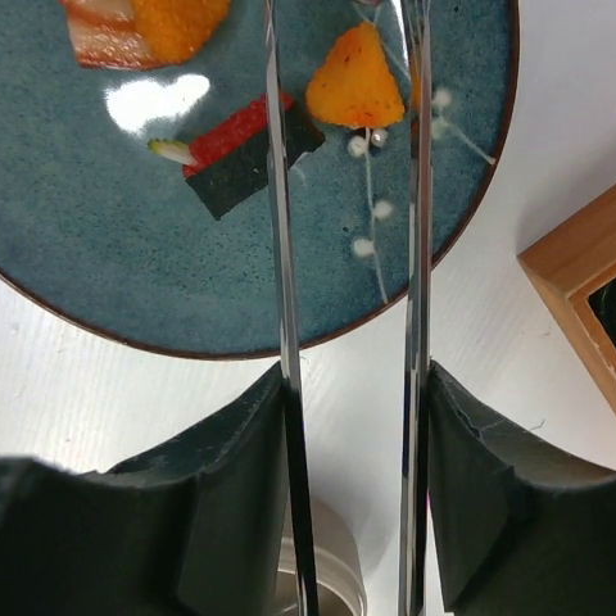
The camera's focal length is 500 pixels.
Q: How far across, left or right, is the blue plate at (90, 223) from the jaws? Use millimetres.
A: left: 103 mm
